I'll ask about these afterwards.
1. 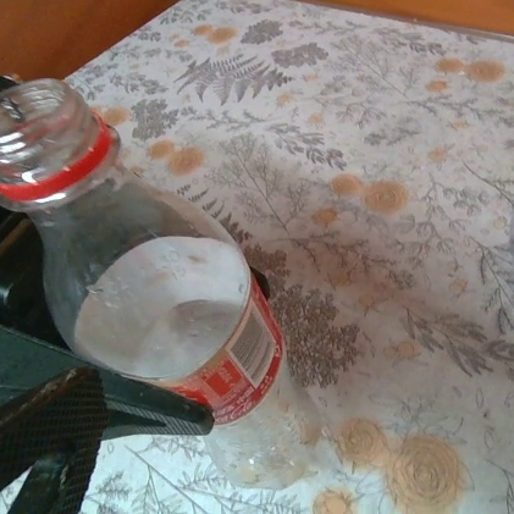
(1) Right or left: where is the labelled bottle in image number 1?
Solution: left
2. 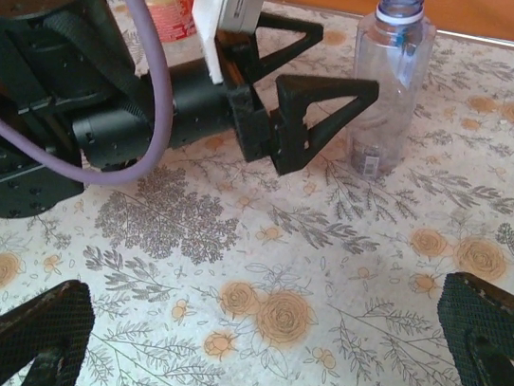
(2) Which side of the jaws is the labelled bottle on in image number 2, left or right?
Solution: right
